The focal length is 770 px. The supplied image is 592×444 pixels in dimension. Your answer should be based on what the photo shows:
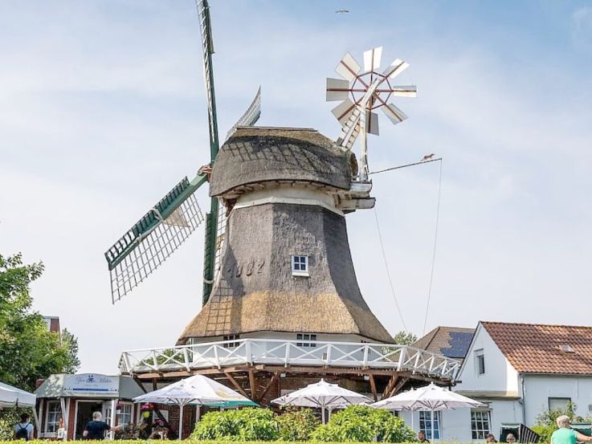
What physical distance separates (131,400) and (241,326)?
388 centimetres

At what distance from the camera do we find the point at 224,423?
13.2 meters

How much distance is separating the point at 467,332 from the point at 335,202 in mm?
25374

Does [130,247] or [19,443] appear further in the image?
[130,247]

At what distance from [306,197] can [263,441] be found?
39.1 feet

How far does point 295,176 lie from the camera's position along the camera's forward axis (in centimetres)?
2253

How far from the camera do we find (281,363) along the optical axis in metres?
18.9

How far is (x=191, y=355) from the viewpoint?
71.0ft

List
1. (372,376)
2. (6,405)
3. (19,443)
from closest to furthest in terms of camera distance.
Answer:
(19,443), (6,405), (372,376)

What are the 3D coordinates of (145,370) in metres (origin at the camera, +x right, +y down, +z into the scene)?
(-3.97, 3.93, 20.52)

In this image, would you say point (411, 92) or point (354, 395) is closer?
point (354, 395)

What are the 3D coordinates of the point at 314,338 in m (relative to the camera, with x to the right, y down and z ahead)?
(0.50, 3.18, 21.09)

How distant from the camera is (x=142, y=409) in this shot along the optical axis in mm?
18857

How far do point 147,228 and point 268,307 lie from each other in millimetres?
6120

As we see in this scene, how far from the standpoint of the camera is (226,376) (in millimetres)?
19537

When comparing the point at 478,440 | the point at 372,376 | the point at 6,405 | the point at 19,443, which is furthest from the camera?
the point at 478,440

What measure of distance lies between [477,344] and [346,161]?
24.9ft

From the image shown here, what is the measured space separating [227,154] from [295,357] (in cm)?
731

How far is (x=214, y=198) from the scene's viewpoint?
84.5 ft

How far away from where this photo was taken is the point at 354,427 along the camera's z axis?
43.6 feet

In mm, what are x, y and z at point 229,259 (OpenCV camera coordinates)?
(-1987, 1125, 23087)

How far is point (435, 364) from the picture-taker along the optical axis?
25745mm
